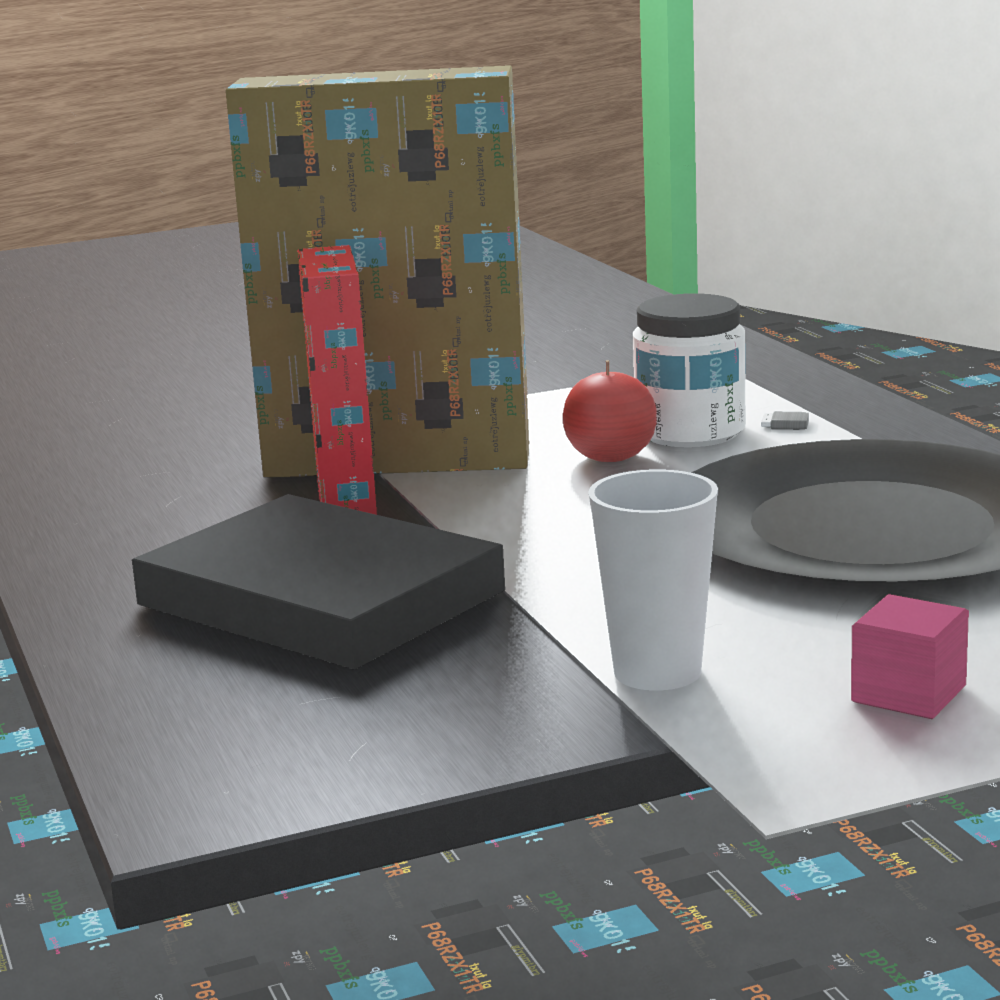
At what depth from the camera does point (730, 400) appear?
4.521 feet

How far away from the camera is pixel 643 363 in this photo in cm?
137.9

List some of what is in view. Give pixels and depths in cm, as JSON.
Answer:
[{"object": "box", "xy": [412, 251], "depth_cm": 130.9}]

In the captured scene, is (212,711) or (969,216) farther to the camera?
(969,216)

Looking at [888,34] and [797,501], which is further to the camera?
[888,34]

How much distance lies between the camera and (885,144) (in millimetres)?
4750

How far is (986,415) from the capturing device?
4196 millimetres

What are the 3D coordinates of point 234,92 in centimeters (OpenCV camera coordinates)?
(-17.6, -27.0, 127.8)

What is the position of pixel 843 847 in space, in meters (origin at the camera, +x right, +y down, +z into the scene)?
(0.446, 0.451, 2.501)

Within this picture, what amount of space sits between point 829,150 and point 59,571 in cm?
393.4

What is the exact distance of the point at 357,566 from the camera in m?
1.11

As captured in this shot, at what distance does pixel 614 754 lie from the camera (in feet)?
3.10

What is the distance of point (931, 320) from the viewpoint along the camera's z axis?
15.717 feet

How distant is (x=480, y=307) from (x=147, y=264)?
0.85 m

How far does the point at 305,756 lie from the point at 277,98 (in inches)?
20.04

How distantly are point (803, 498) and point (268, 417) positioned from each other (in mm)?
377

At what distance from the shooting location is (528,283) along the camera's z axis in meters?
1.90

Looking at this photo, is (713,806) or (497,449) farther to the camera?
(713,806)
